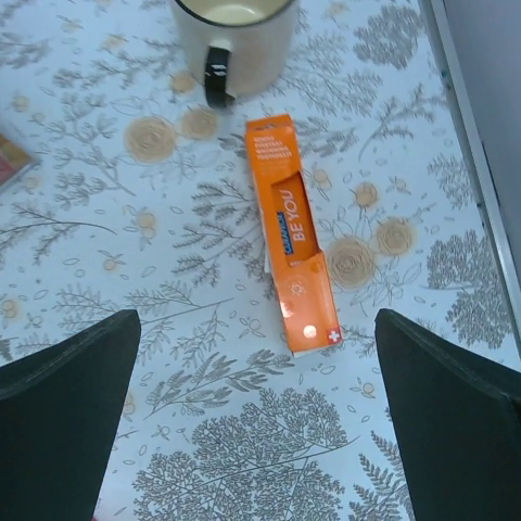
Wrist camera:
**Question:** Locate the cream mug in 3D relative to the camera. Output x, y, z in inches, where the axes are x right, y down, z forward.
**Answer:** -0.6, -5.5, 10.4

